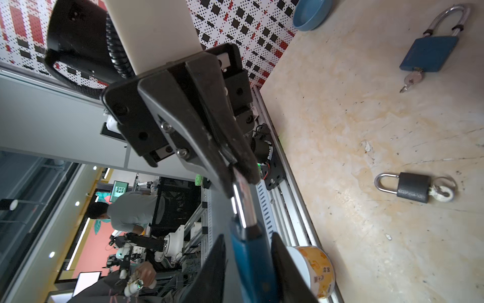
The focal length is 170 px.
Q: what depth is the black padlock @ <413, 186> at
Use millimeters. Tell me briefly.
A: Looks like 215 mm.
